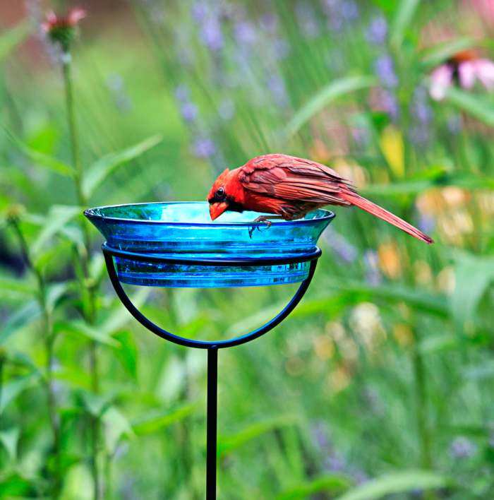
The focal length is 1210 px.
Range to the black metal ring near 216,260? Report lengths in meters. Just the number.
0.970
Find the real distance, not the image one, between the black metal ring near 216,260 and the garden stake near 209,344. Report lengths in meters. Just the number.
0.105
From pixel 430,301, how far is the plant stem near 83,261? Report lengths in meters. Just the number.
0.371
